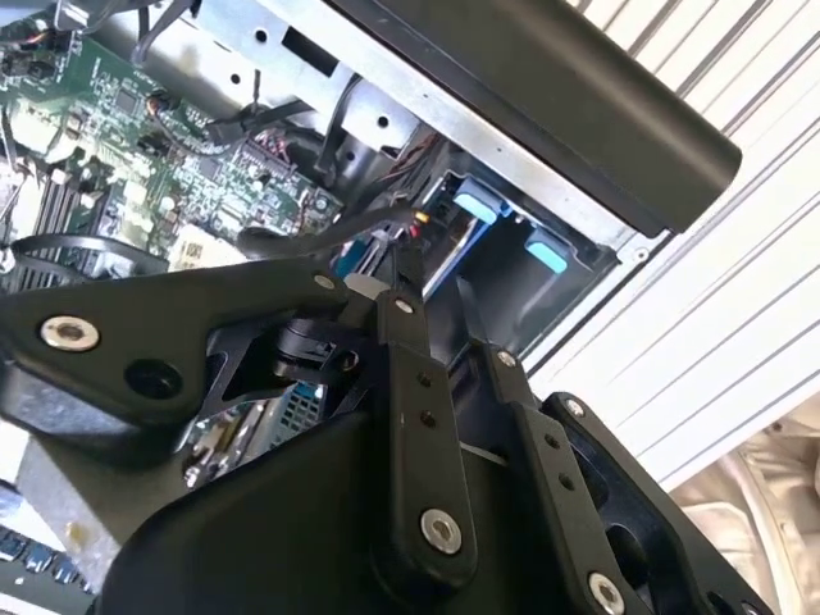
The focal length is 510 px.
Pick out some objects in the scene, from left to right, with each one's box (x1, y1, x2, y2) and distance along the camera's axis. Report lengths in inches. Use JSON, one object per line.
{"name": "green circuit board", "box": [0, 37, 342, 255], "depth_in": 12.1}
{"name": "black cable", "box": [12, 233, 168, 274], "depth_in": 8.7}
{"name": "black cable", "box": [205, 100, 313, 146], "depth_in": 11.2}
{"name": "black cable", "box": [315, 73, 361, 176], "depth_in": 9.0}
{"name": "beige fabric", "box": [673, 395, 820, 615], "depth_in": 23.1}

